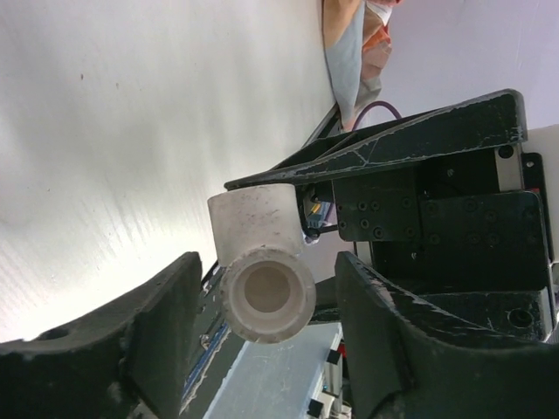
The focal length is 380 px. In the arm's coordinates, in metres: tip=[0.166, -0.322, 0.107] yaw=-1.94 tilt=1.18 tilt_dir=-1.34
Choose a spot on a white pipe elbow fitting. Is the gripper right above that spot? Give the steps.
White pipe elbow fitting: pixel (264, 262)
Where the gripper would land: (91, 219)
Offset right in the picture ≈ -0.013 m (measured parallel to the ground, though from here the point appears right of the landing spot)
Offset up in the picture ≈ 0.006 m (measured parallel to the ground, though from here the point appears below the landing spot)
Picture right, in the arm's axes = (cos(yaw), sin(yaw)) = (cos(-1.94), sin(-1.94)) = (-0.361, -0.933)
Picture up, in the arm's axes = (-sin(yaw), cos(yaw)) = (0.933, -0.361)
Move = offset right · picture right + offset up · picture up = -0.013 · (-0.361, -0.933) + 0.006 · (0.933, -0.361) = (0.010, 0.010) m
Target = tip + move = (0.166, -0.322) + (0.010, 0.010) = (0.176, -0.312) m
Length of the move = √(0.010² + 0.010²) = 0.014 m
Lined up (within 0.02 m)? 0.014 < 0.02, so yes
